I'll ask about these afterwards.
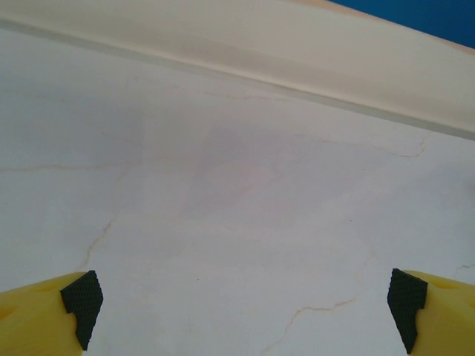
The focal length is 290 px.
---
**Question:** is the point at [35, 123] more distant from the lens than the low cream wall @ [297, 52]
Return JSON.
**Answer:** {"value": false}

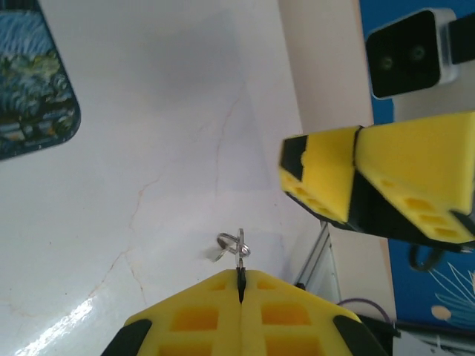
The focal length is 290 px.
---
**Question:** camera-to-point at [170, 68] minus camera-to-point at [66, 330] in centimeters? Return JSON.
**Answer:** {"value_cm": 9.5}

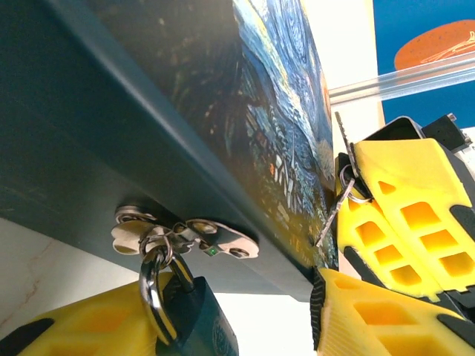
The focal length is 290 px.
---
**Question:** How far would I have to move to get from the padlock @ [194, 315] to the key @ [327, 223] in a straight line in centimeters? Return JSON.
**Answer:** {"value_cm": 6.0}

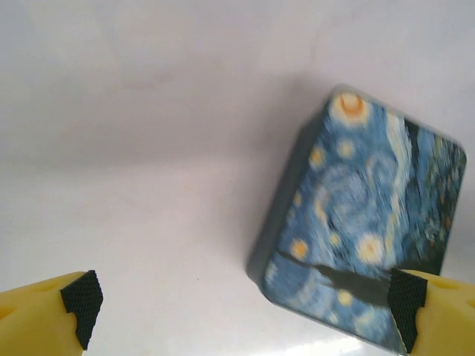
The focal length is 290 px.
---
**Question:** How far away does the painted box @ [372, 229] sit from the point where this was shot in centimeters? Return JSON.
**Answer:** {"value_cm": 21.5}

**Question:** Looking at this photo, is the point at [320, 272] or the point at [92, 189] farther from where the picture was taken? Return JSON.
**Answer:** {"value": "point at [92, 189]"}

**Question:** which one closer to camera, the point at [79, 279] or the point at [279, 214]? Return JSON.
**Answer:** {"value": "point at [79, 279]"}

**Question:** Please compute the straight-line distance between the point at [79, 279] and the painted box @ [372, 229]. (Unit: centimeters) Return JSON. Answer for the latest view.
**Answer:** {"value_cm": 19.5}

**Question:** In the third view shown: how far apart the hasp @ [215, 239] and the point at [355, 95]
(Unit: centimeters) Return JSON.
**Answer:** {"value_cm": 67.8}

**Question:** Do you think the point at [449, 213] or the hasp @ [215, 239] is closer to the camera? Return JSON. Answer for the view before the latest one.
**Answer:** {"value": "hasp @ [215, 239]"}

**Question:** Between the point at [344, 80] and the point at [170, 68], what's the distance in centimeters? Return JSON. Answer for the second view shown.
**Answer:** {"value_cm": 39.0}

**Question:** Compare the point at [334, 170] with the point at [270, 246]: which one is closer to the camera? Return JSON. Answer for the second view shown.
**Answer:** {"value": "point at [334, 170]"}

